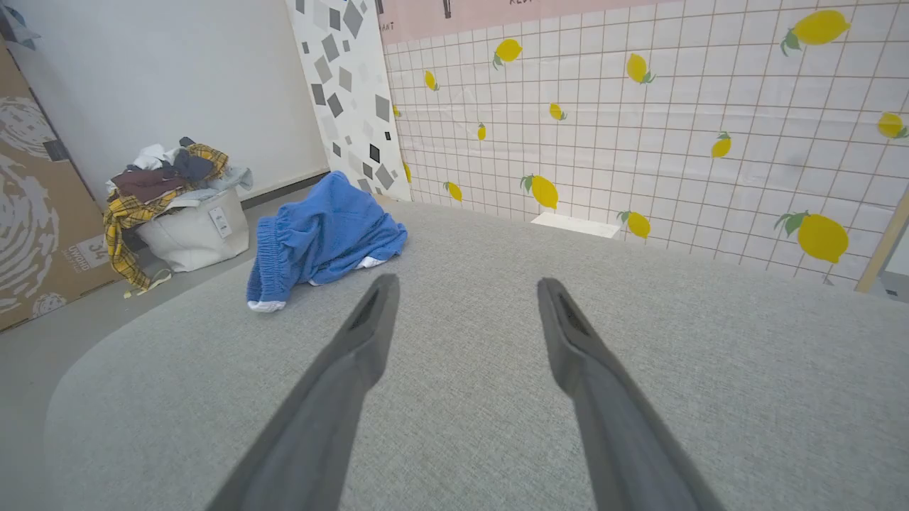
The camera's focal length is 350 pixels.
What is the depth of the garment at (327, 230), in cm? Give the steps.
Actual size ≈ 13.7 cm
Opposite edges: (253, 264), (381, 206)
Apparent size = √((381 − 253)² + (264 − 206)²) = 141 px
Distance from the camera = focal length × actual size ÷ apparent size = 350 × 13.7 ÷ 141 = 34.0 cm
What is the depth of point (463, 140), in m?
1.068
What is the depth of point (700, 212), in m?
0.744
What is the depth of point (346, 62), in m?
1.227
